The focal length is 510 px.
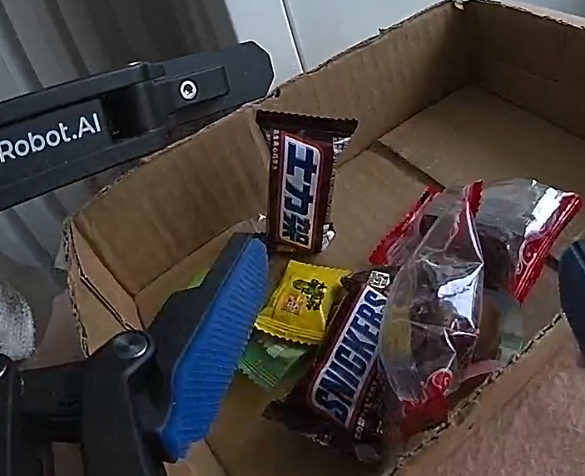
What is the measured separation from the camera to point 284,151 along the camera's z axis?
214mm

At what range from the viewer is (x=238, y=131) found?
243 mm

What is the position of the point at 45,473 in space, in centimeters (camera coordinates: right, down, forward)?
(-4.7, 4.5, 8.0)

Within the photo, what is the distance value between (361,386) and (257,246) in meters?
0.077

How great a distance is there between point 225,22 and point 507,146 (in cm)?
17.6

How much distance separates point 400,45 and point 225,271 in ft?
0.670

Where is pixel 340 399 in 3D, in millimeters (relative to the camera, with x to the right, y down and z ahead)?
(14, 57, 172)

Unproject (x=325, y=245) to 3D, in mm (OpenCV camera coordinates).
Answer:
(16, 4, 247)

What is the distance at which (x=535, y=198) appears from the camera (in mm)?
187

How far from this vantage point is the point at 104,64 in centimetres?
37.7

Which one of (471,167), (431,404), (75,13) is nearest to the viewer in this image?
(431,404)

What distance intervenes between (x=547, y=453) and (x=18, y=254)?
1.408 feet

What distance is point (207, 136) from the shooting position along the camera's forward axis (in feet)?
0.776

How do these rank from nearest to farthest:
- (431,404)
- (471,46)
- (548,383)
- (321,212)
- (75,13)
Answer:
1. (431,404)
2. (548,383)
3. (321,212)
4. (471,46)
5. (75,13)

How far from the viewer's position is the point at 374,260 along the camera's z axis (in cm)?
22.5

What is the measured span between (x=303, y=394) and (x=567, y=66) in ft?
0.677

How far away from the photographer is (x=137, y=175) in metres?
0.229

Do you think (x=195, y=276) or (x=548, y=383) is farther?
(x=195, y=276)

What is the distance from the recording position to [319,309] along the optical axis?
207mm

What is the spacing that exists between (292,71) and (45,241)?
27.5 cm

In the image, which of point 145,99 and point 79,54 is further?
point 79,54

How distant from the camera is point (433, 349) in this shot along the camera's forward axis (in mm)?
141

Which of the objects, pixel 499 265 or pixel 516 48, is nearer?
pixel 499 265
